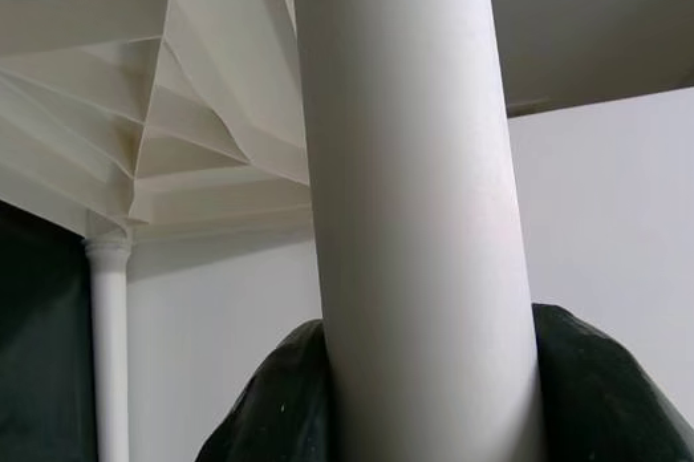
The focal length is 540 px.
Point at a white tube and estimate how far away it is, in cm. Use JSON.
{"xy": [427, 317], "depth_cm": 7.1}
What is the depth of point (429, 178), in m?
0.07
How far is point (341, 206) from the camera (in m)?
0.08
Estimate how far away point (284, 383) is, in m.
0.07
